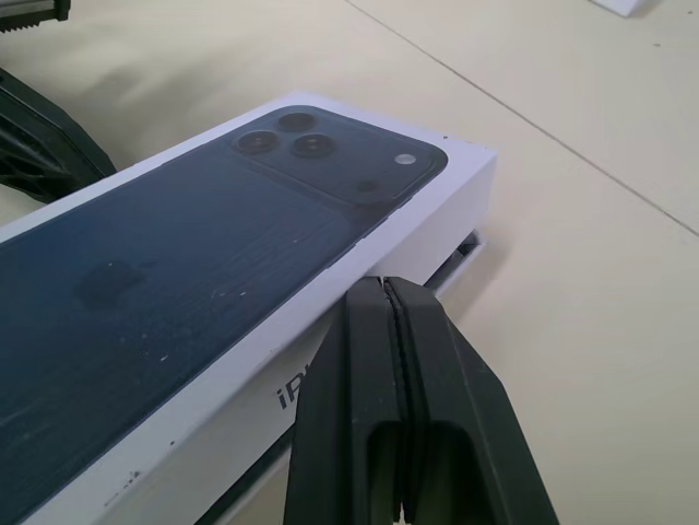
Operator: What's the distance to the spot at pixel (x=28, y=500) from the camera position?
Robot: The spot at pixel (x=28, y=500) is at a depth of 68 millimetres.
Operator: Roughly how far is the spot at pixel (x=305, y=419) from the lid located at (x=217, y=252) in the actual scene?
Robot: The spot at pixel (x=305, y=419) and the lid located at (x=217, y=252) are 57 millimetres apart.
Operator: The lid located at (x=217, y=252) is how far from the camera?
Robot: The estimated depth of the lid located at (x=217, y=252) from the camera is 106 millimetres.
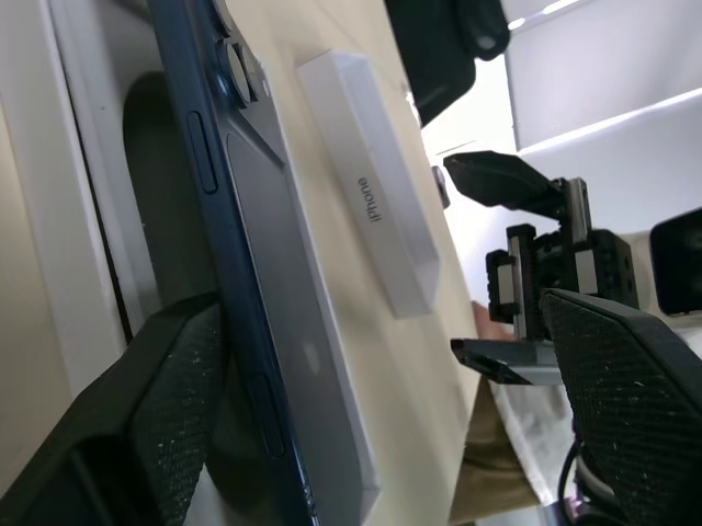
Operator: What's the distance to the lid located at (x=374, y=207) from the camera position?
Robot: The lid located at (x=374, y=207) is at a depth of 304 millimetres.
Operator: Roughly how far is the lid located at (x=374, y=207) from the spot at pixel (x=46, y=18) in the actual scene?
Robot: The lid located at (x=374, y=207) and the spot at pixel (x=46, y=18) are 225 millimetres apart.
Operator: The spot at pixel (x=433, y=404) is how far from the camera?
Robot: The estimated depth of the spot at pixel (x=433, y=404) from the camera is 351 millimetres.
